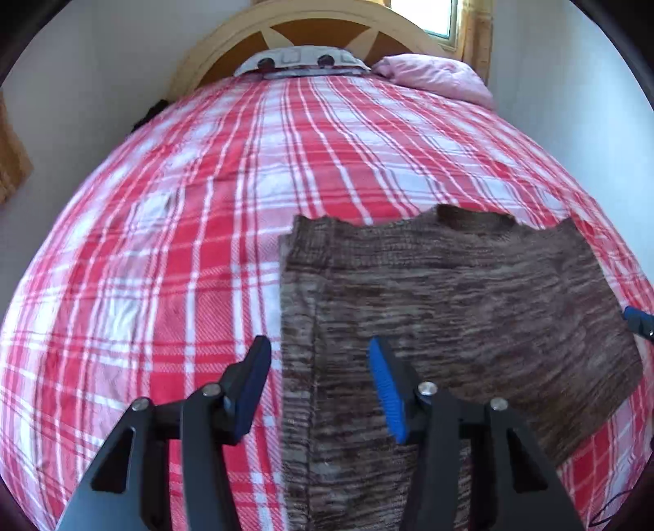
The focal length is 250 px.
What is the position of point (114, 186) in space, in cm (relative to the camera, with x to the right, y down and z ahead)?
(-38.4, -17.5, 32.8)

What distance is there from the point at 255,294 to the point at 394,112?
1.871ft

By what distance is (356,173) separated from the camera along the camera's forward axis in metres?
0.284

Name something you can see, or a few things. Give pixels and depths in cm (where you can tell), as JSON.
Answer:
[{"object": "red-and-white plaid bedspread", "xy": [171, 228], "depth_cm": 24.3}, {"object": "wooden arched headboard", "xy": [339, 36]}]

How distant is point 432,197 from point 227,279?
0.240 meters

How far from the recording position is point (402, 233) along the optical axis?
205 millimetres

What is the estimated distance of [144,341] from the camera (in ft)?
0.547

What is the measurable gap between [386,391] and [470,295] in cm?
13.2

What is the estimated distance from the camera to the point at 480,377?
13.5 centimetres

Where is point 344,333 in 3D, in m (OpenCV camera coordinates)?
(0.016, 0.034, 0.151)

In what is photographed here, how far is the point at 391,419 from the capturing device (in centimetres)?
7.4

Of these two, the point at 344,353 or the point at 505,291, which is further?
the point at 505,291

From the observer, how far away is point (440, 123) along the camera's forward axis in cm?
47.2

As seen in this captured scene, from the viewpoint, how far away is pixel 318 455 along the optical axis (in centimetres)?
11.2

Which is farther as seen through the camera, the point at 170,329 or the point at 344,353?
the point at 170,329

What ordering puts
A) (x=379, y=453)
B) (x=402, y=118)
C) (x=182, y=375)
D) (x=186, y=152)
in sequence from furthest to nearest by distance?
(x=402, y=118), (x=186, y=152), (x=182, y=375), (x=379, y=453)

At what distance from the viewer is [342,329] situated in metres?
0.153

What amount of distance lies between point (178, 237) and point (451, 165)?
398 mm
